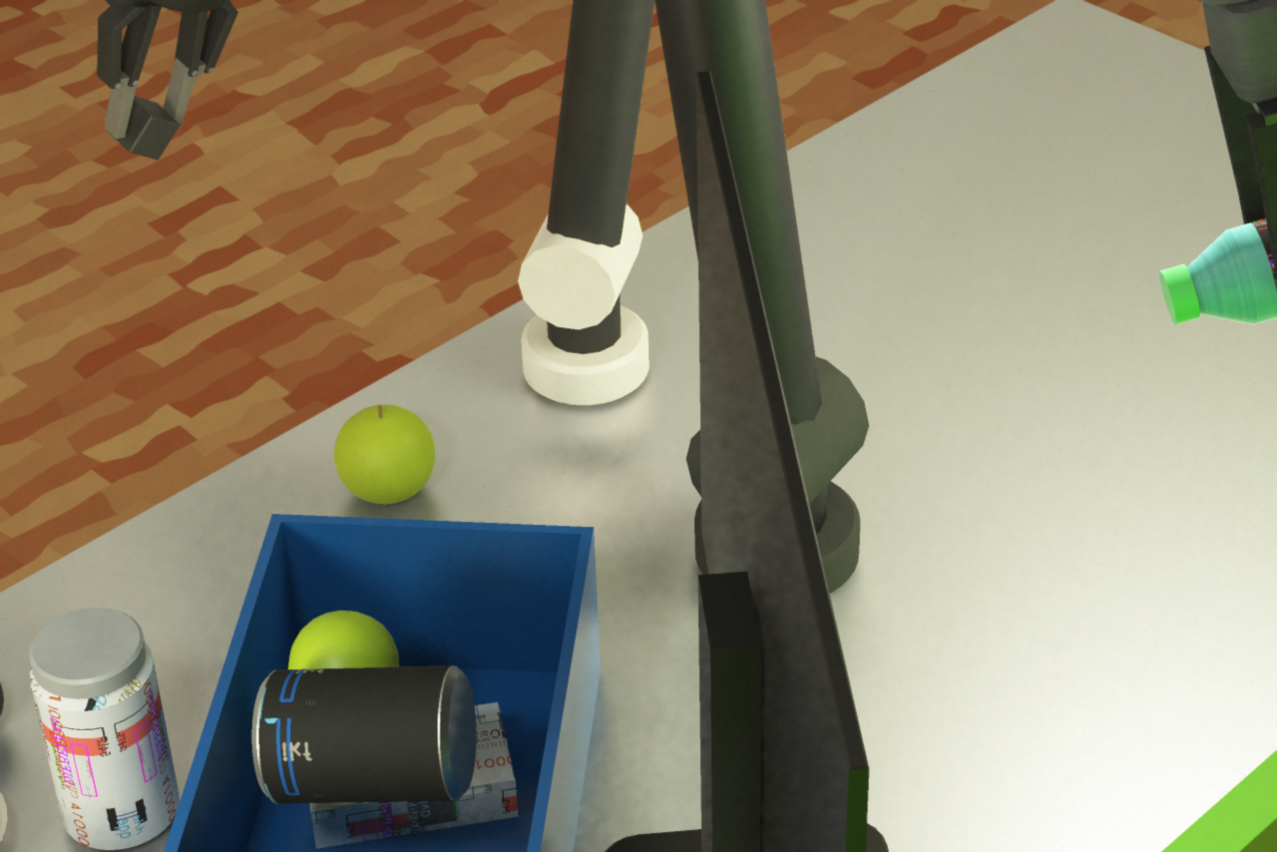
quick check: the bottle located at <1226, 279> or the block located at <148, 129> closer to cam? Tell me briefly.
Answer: The bottle, by the look of it.
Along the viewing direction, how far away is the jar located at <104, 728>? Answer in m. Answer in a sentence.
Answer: The depth is 1.45 m.
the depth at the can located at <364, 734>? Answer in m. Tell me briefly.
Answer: Around 1.37 m.
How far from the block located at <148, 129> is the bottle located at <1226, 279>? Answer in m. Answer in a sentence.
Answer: The distance is about 0.83 m.
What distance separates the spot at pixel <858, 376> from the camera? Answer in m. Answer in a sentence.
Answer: The camera is 1.87 m from the spot at pixel <858, 376>.
